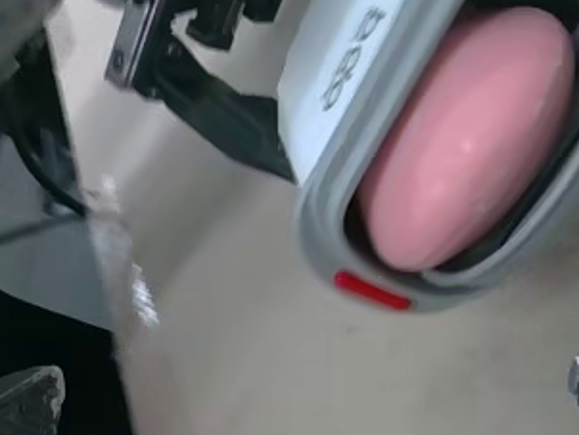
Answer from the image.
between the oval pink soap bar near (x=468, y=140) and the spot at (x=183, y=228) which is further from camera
spot at (x=183, y=228)
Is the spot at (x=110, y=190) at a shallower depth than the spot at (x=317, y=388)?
Nope.
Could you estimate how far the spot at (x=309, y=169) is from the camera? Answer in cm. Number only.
14.1
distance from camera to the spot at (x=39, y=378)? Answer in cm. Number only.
9.0
